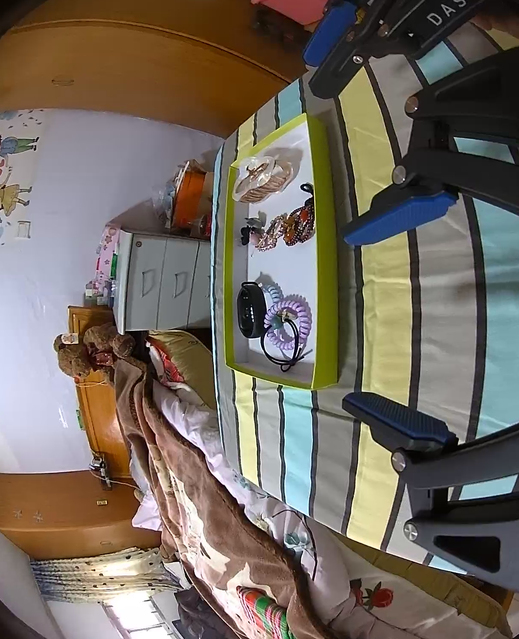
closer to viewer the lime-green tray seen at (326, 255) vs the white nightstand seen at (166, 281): The lime-green tray
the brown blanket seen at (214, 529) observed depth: 549 mm
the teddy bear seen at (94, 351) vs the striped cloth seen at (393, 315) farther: The teddy bear
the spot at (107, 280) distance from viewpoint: 1062 mm
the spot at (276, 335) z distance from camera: 292 mm
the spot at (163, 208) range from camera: 1181 mm
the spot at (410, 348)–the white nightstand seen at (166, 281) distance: 975 mm
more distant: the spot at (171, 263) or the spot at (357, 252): The spot at (171, 263)
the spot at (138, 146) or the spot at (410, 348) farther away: The spot at (138, 146)
